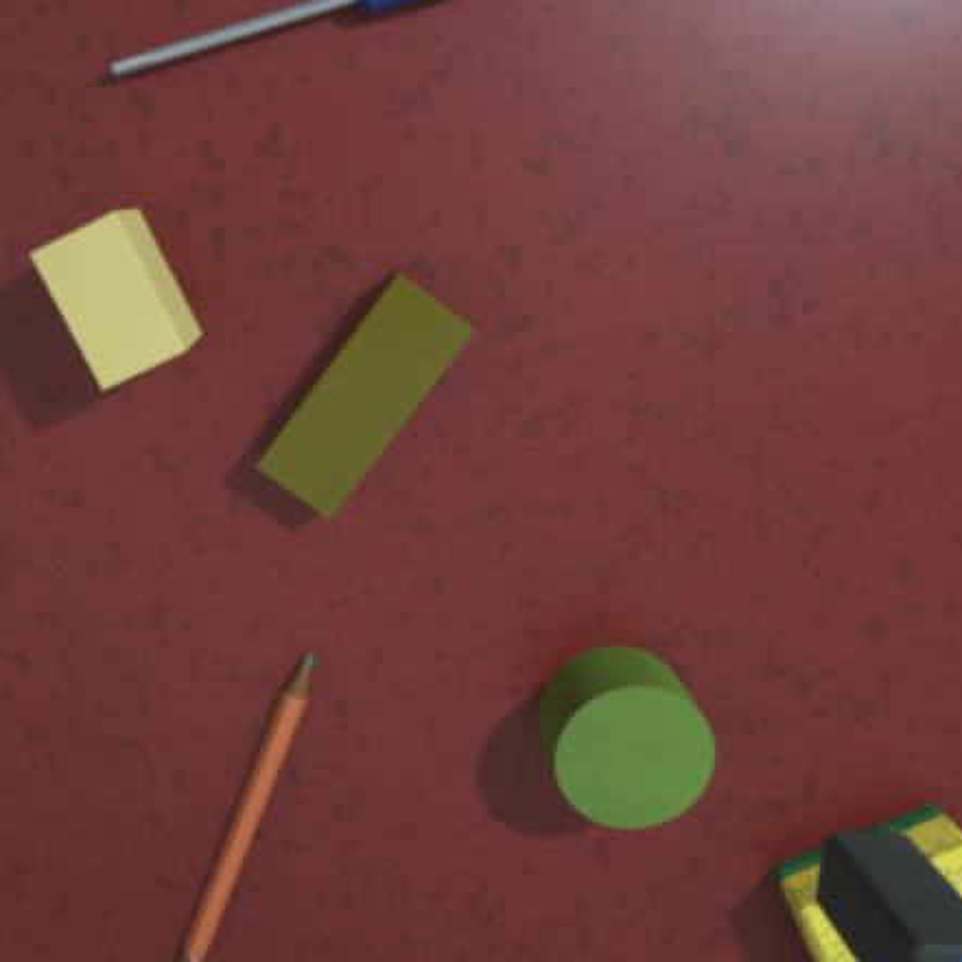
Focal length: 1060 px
**From the tips of the fingers, how far forward along the approach axis is the cylinder (mm)?**
200

**In the wrist camera's image, what's the vertical gap between the surface at (934, 14) and the gripper's pointing direction (mm)? Count down as positive.**
-107

**distance gripper fingertips→the pencil (mm)?**
264

**Operator question: is the block at (116, 296) to the gripper's left in this view?**
Yep

**Given the gripper's current pointing direction, how far ahead of the fingertips is the block at (116, 296) (mm)?**
192

